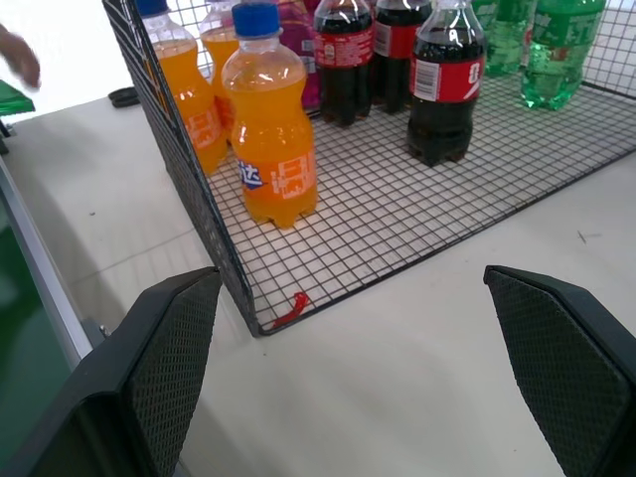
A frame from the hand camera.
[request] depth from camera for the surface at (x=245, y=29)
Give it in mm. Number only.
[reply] 243
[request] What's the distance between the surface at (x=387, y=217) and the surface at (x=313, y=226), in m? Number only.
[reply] 0.061
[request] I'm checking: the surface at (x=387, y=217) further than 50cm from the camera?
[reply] No
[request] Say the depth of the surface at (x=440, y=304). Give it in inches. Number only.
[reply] 9.9
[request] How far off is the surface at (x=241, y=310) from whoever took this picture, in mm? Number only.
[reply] 248
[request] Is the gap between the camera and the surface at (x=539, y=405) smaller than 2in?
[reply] No
